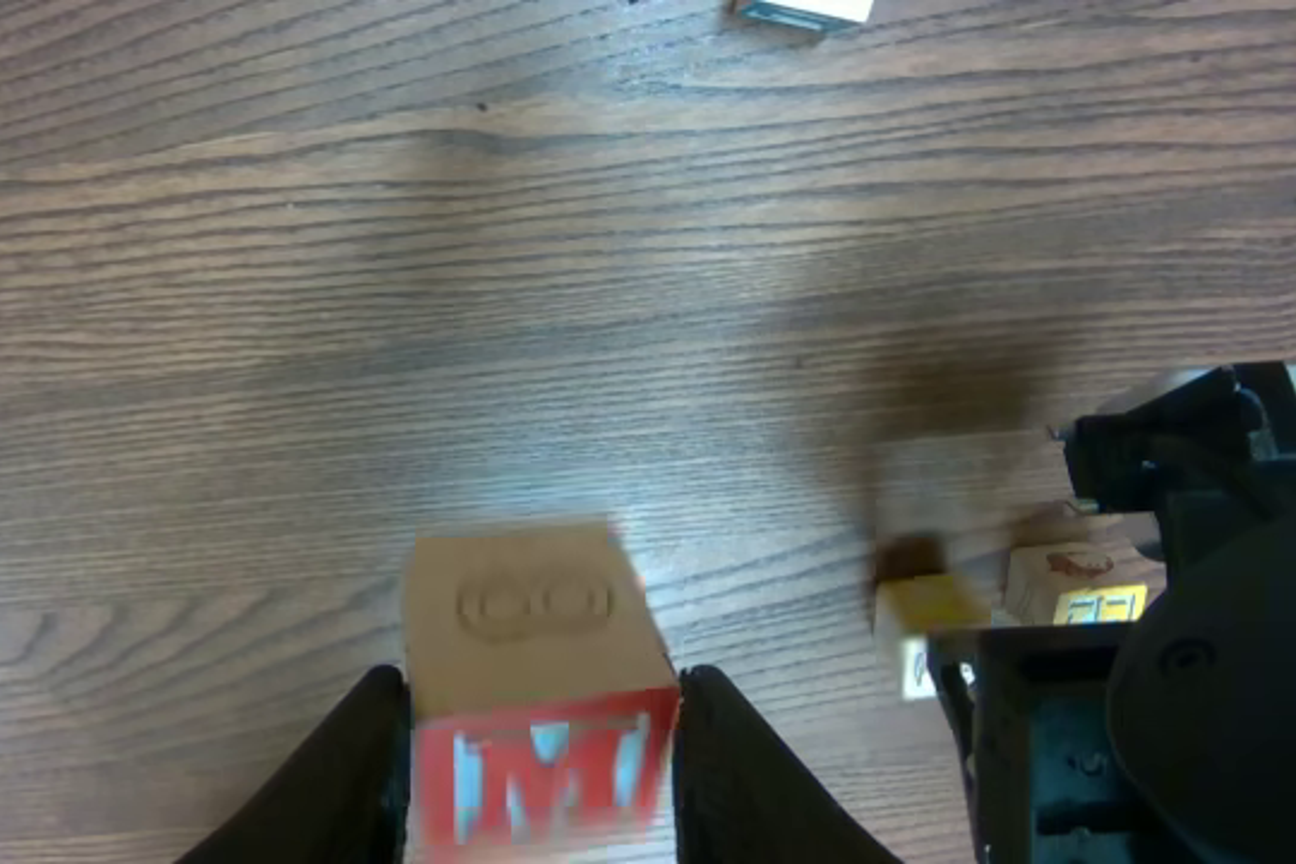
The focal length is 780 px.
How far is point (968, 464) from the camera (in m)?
0.28
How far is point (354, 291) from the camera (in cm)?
26.1
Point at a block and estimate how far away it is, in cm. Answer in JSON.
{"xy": [543, 682], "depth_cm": 9.0}
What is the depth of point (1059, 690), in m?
0.17
